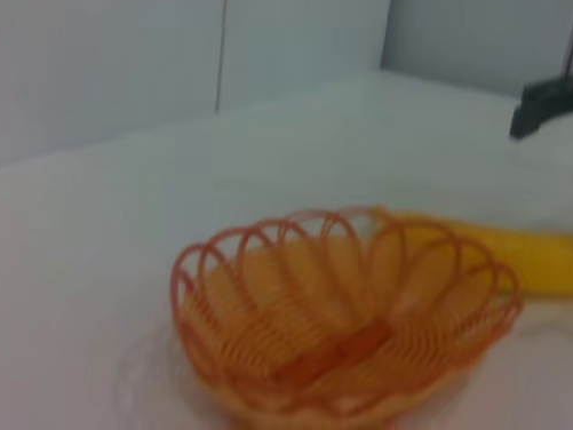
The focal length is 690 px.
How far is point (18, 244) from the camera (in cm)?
41.8
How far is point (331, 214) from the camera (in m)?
0.383
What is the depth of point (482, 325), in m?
0.321
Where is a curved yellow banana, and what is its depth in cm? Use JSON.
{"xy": [554, 264], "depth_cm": 40.8}
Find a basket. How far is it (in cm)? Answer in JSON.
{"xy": [315, 324], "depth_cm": 33.7}
